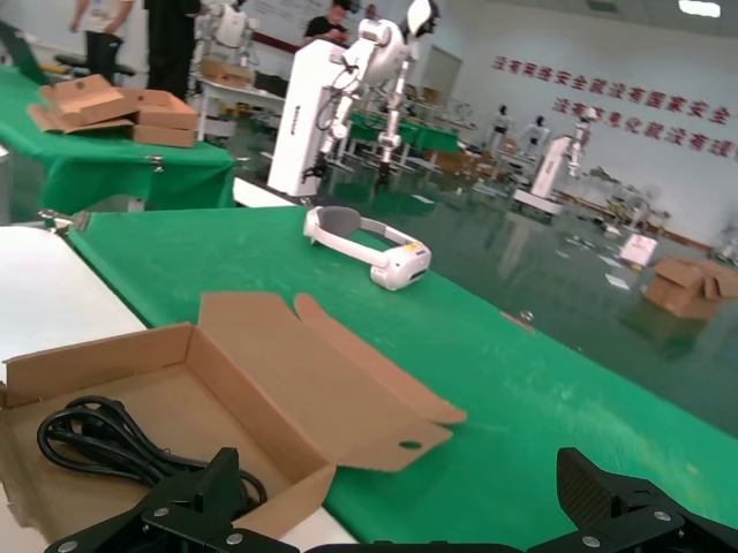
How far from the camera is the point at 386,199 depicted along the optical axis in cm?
394.1

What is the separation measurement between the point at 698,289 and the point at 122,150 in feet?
10.60

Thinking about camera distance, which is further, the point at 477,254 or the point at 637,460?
the point at 477,254

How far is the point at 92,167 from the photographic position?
108.4 cm

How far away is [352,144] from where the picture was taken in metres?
5.34

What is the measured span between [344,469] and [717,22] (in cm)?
636.2

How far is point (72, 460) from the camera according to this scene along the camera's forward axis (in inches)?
13.99

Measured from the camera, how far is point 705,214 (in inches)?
193.18

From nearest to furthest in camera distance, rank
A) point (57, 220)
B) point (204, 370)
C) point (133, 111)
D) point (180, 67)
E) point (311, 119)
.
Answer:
point (204, 370) → point (57, 220) → point (133, 111) → point (311, 119) → point (180, 67)

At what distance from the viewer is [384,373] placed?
22.41 inches

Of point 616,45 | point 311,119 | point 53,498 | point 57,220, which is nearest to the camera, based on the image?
point 53,498

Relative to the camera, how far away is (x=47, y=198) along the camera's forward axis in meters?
1.04

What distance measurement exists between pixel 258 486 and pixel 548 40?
6.49 metres

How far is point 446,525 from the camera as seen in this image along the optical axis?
15.57 inches

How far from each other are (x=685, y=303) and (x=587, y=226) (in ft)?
7.48

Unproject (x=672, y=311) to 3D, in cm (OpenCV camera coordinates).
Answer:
(201.5, 22.3, 298.8)

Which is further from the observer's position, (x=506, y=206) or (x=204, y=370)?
(x=506, y=206)

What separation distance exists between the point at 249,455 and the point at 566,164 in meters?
5.39

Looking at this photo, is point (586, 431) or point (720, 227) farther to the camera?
point (720, 227)

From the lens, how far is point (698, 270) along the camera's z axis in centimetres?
281.8

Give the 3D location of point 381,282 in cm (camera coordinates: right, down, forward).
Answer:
(1.7, 0.8, 78.3)

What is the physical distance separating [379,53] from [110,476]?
7.035 feet

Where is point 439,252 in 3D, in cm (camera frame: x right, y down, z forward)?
(46.0, -17.1, 303.8)
